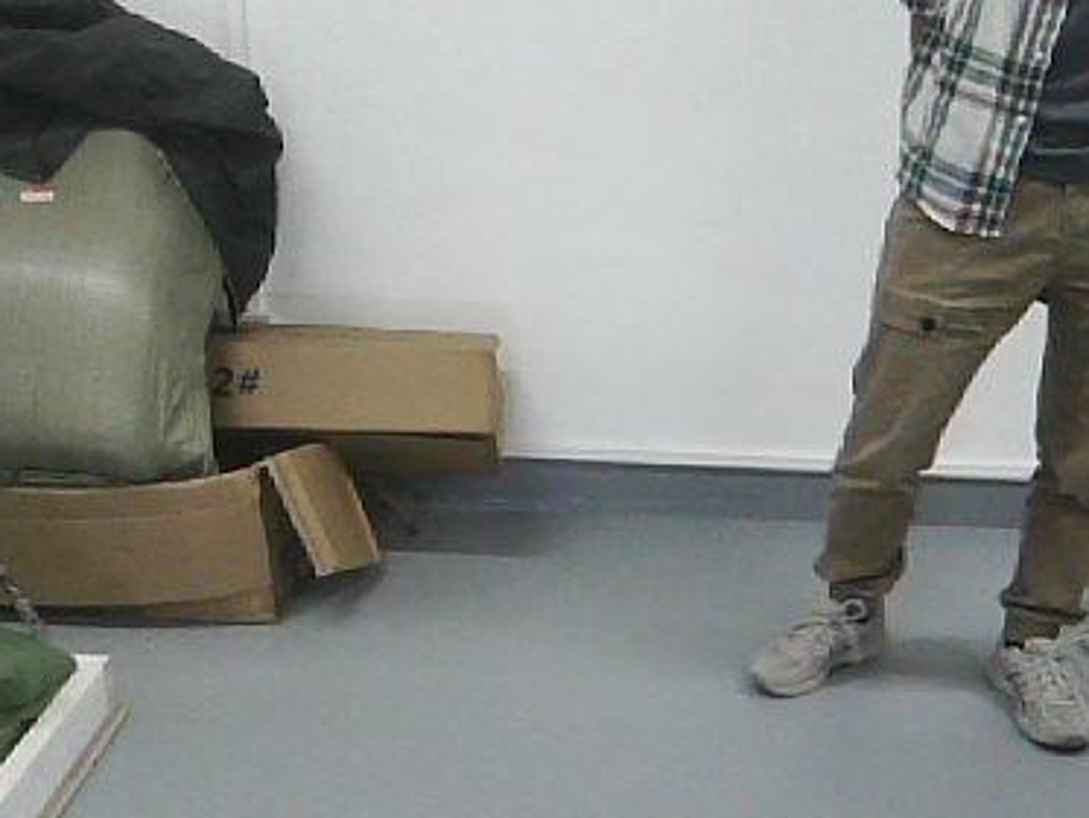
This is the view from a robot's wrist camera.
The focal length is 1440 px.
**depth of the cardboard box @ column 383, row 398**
Depth: 244.5 cm.

